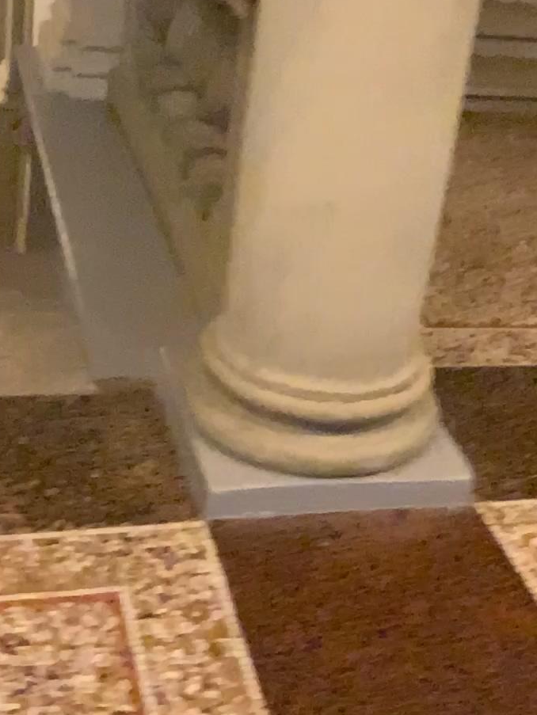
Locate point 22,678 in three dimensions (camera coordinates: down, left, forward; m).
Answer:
(0.47, 0.36, 1.96)

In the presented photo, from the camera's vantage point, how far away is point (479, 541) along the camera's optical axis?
7.82ft

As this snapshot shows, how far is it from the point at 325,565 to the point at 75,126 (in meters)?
2.30

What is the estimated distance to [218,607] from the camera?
2.15m

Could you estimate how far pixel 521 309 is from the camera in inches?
129

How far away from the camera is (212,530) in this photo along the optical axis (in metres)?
2.33

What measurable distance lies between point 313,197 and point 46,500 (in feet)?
2.40

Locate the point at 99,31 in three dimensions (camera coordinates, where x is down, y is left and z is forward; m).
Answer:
(-1.16, 0.61, 4.43)

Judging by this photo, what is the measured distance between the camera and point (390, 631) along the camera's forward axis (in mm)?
2152

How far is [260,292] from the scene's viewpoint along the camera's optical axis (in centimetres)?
235

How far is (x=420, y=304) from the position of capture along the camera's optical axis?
313 cm

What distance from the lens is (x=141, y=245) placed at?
3334 millimetres

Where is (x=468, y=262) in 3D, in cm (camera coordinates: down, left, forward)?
(-26, -55, 350)

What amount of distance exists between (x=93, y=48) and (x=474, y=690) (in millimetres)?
3071

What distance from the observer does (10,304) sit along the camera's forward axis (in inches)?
121
